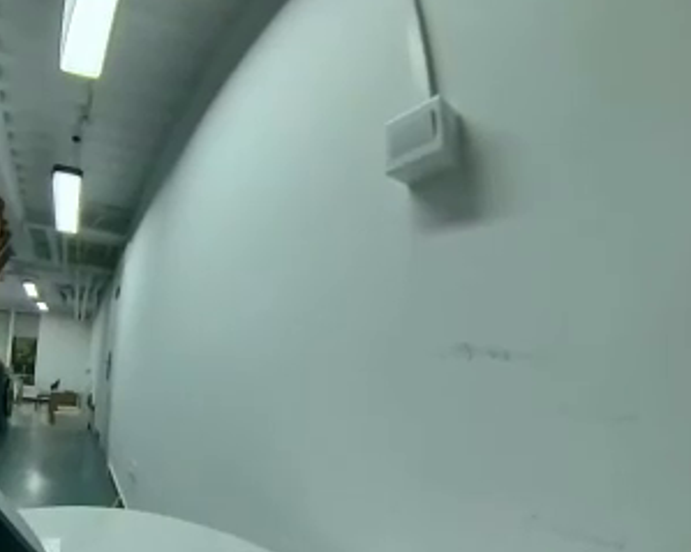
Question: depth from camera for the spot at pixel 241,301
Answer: Roughly 32.6 in.

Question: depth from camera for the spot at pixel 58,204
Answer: Roughly 88.9 in.

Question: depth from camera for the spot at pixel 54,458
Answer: Roughly 84.5 in.

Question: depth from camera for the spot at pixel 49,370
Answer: Roughly 125.3 in.

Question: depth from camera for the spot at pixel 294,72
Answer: Roughly 34.9 in.

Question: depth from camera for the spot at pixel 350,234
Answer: Roughly 22.9 in.

